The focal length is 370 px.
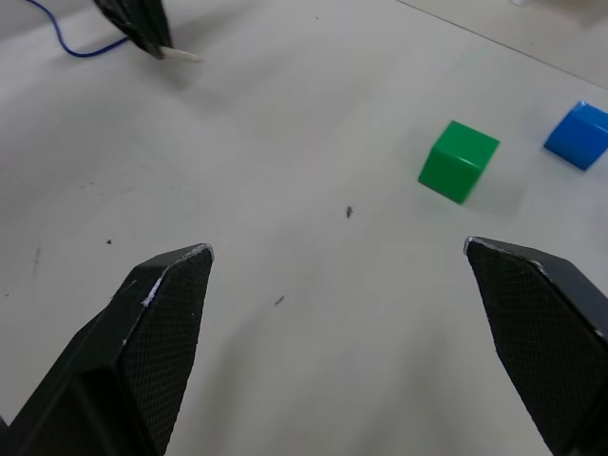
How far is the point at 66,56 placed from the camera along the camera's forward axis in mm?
280

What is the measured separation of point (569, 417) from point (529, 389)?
1.0 cm

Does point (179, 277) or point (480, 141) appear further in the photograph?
point (480, 141)

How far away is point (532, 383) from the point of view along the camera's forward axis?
0.240 feet

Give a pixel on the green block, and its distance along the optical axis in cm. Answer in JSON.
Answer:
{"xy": [457, 160], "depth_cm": 19.9}

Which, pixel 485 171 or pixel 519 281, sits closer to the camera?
pixel 519 281

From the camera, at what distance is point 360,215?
20.4 centimetres

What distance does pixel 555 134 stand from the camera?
0.236 m

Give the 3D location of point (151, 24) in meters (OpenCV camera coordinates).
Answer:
(-0.092, -0.121, 0.223)

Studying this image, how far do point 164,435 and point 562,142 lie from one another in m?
0.269

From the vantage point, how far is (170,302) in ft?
0.242

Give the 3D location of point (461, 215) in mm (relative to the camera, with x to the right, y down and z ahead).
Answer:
(89, -5, 210)

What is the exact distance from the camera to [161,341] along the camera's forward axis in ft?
0.227

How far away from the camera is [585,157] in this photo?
22.9 centimetres

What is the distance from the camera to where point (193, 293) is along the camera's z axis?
8.9cm

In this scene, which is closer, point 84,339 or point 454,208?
point 84,339

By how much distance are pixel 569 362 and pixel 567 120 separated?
0.224m

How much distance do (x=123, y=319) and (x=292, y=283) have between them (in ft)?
0.362
